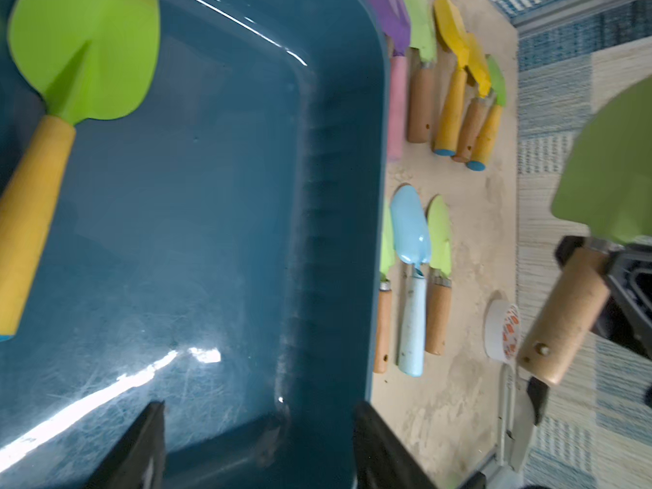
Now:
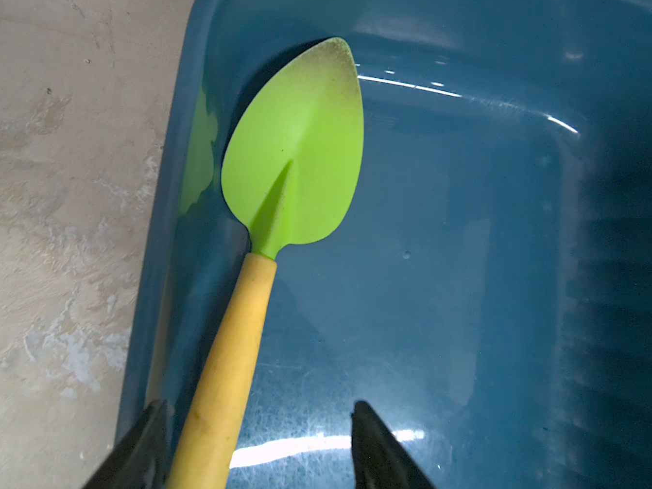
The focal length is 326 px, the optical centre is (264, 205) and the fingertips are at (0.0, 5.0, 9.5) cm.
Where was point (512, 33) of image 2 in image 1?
out of view
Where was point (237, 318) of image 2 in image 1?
[32, 170]
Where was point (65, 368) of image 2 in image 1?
out of view
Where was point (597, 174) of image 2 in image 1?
[317, 99]
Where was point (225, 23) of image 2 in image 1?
out of view
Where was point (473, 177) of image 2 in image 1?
[245, 87]
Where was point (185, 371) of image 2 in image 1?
out of view
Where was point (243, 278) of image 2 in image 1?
[39, 135]
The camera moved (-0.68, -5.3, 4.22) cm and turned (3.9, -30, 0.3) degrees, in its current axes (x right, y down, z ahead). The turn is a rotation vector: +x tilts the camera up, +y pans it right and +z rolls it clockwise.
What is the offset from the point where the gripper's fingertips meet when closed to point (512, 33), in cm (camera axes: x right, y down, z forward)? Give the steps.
Match in image 1: out of view, so can't triangulate
Depth ≈ 16.0 cm
Right of the camera ≈ 12.3 cm
Down from the camera ≈ -7.9 cm
From the fingertips = (right, down, depth) - fingertips = (12.3, -7.9, 16.0) - (0.0, 5.0, 9.5) = (12.3, -12.9, 6.5) cm
Is that point where the fingertips would close? no
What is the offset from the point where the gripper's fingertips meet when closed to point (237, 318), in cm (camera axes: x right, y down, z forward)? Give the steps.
Match in image 1: (32, 170)
Lens distortion: small
Corrected for the turn = (32, 170) rotated by (-3.9, 30, -0.3) degrees = (233, 198)
Disparity in y = 198 - 318 = -120 px
Pixels from centre = 198 - 205 = -7 px
Depth = (focal length * move down - pixels from centre * move ahead) / disparity = (326 * (-5.3) - (-7) * 4.22) / (-120) = (-1727.8 - (-29.54)) / (-120) = -1698.26 / (-120) = 14.2 cm
Right of the camera ≈ -1.1 cm
Down from the camera ≈ 4.6 cm
From the fingertips = (right, down, depth) - fingertips = (-1.1, 4.6, 14.2) - (0.0, 5.0, 9.5) = (-1.1, -0.4, 4.7) cm
Is that point where the fingertips would close? no
